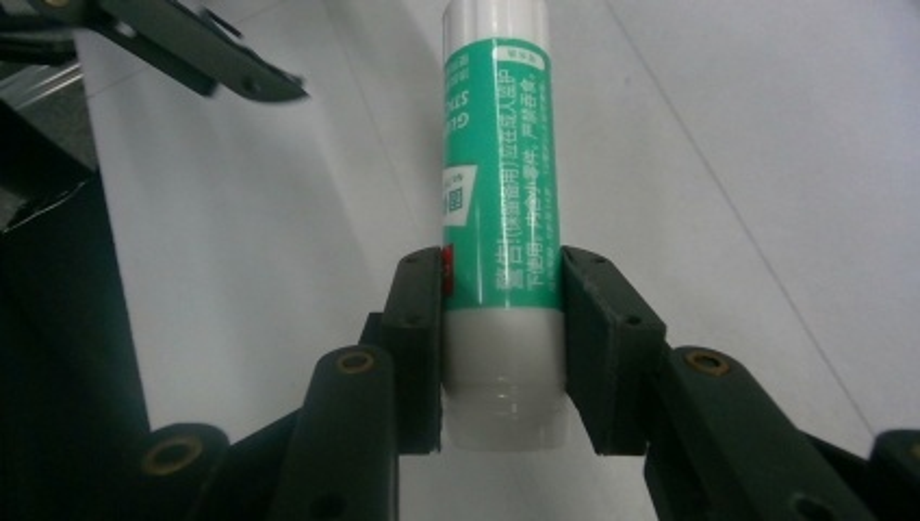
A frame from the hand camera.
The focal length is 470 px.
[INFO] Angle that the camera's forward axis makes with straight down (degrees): 15
